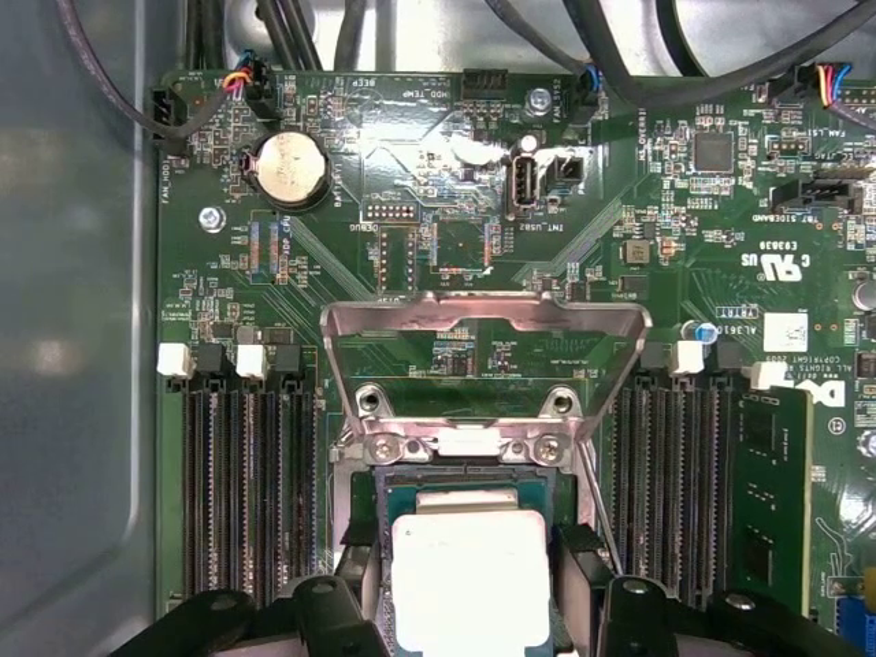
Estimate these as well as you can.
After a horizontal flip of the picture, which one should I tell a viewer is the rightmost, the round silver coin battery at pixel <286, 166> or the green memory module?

the round silver coin battery

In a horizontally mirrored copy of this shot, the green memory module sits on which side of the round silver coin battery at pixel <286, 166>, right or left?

left

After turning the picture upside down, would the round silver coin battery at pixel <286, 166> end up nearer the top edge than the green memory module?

no

